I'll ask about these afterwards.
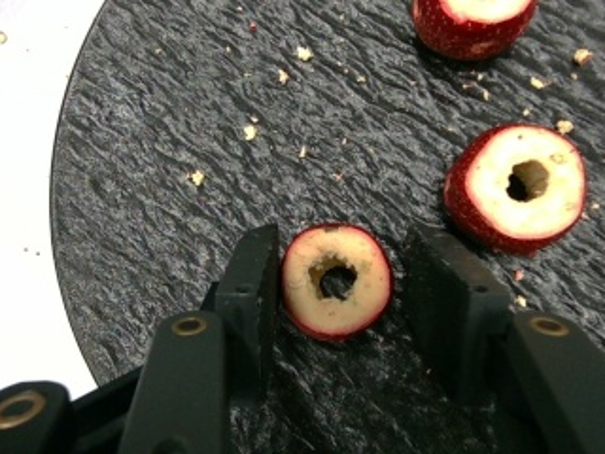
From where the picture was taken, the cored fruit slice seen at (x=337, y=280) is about 4.4 in away.
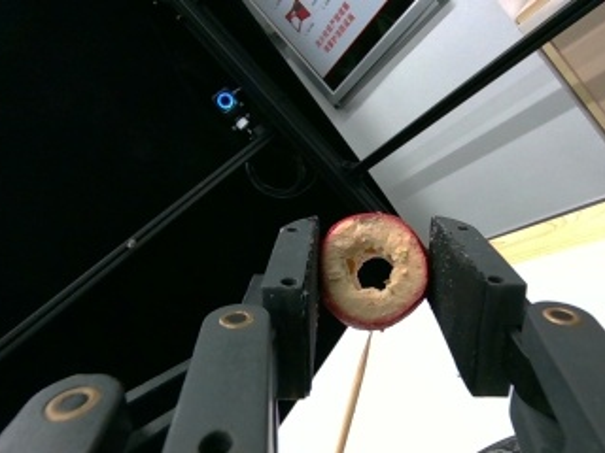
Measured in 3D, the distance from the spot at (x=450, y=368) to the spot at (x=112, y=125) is 48.0 in.
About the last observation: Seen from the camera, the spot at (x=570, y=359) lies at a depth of 2.1 in.
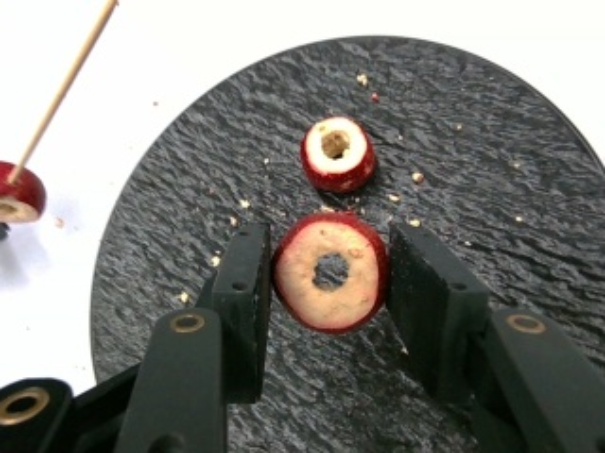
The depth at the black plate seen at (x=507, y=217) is 5.8 in.
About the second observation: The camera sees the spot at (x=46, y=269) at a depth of 43.4 in.
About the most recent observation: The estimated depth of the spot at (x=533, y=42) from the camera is 7.2 in.
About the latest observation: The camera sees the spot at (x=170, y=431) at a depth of 1.8 in.
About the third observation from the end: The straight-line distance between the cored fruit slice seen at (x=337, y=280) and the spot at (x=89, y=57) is 4.0 in.
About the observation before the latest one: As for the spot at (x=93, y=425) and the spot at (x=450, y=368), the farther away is the spot at (x=450, y=368).
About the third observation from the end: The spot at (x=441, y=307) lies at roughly 3.0 in from the camera.
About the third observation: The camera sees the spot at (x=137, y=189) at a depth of 7.9 in.
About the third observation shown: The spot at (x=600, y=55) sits 6.7 in from the camera.
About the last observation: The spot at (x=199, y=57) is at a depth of 9.9 in.
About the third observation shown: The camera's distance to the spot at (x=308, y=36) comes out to 9.0 in.
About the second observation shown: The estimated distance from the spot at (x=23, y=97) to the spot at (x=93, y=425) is 54.6 in.
